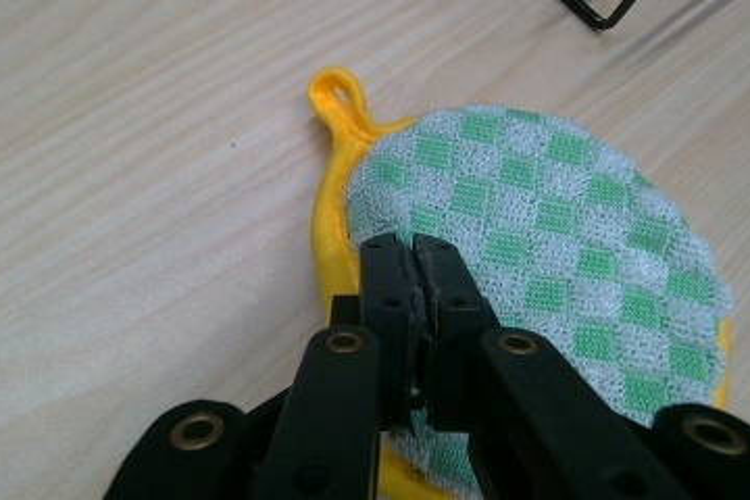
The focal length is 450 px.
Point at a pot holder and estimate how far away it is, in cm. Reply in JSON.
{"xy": [490, 178], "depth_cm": 13.4}
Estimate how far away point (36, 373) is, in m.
0.12
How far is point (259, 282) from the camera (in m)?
0.13
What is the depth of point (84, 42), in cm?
15.4
